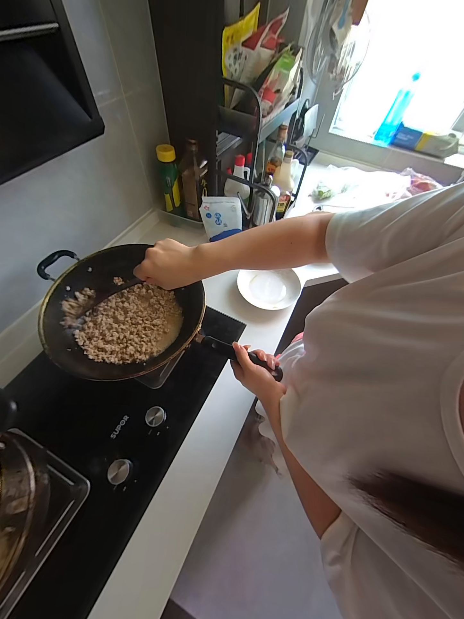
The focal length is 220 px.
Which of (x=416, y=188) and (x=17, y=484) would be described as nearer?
(x=17, y=484)

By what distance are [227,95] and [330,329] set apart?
0.605m

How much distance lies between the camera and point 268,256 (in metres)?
0.354

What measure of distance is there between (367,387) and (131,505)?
2.544 ft

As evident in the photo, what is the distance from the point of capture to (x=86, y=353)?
0.481 m

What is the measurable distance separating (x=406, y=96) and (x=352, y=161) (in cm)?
26.0

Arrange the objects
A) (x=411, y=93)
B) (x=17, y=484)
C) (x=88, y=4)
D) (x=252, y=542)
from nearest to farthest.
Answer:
(x=17, y=484) → (x=88, y=4) → (x=411, y=93) → (x=252, y=542)

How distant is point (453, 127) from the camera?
3.075 feet

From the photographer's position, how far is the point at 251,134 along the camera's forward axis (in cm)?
60.1

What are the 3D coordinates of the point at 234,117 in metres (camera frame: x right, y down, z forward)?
(0.007, -0.487, 0.570)

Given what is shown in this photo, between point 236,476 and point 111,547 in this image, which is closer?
point 111,547

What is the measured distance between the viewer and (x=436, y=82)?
0.866 m

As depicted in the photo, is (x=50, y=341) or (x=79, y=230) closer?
(x=50, y=341)

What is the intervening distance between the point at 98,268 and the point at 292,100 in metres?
0.741

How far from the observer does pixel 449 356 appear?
180 millimetres

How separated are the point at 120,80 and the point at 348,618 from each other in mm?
998

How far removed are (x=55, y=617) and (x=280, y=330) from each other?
71.8cm

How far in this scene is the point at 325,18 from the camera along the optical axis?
0.656 meters

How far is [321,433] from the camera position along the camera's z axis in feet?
0.883

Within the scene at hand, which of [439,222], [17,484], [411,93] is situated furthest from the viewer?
[411,93]

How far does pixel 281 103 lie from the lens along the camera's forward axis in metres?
0.582

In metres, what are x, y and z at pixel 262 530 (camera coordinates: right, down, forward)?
(0.143, 1.045, 1.063)

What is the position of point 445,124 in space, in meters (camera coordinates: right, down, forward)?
(0.936, -0.811, 0.984)
